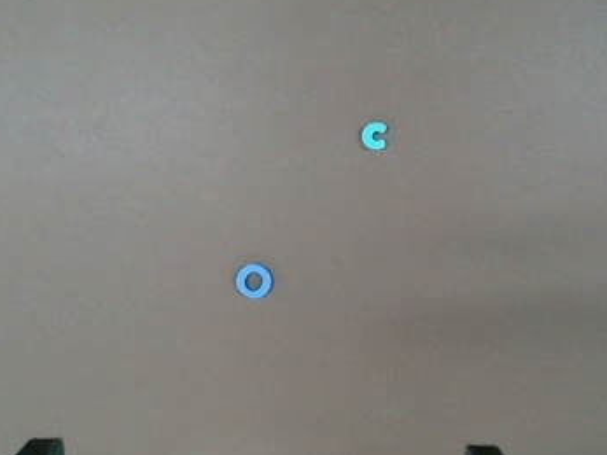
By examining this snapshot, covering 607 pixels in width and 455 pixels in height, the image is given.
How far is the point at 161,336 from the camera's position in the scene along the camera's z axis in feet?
2.156

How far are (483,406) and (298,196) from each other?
0.898 feet

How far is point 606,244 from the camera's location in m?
0.645

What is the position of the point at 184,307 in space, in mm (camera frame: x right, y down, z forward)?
(-114, 76, 654)

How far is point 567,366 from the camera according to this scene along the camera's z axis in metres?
0.657

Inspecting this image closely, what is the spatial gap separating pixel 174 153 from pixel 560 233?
37.5cm

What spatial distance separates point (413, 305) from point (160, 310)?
244 millimetres

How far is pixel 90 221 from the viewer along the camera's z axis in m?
0.646

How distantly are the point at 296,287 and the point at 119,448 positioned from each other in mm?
238

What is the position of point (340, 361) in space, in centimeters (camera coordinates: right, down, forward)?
(3.6, 12.9, 65.8)

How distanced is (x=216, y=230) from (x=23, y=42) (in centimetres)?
24.9

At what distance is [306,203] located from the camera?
642 millimetres

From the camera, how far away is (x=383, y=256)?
2.123 ft

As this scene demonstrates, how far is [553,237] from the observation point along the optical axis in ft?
2.114

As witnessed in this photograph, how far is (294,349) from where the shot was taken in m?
0.657

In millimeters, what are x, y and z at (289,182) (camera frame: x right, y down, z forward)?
(-13, -42, 640)

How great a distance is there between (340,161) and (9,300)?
0.345m

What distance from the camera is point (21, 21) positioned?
62.6cm
